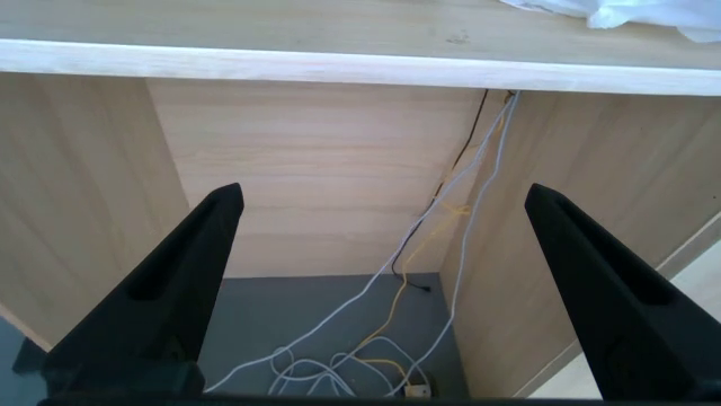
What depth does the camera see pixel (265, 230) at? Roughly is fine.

Estimated at 98 cm.

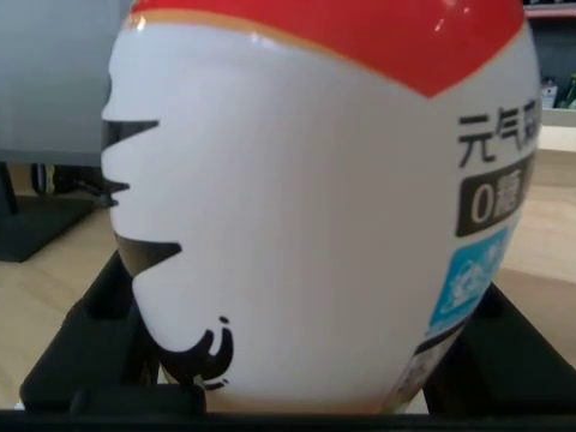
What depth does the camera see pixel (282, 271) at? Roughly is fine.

Estimated at 6 cm.

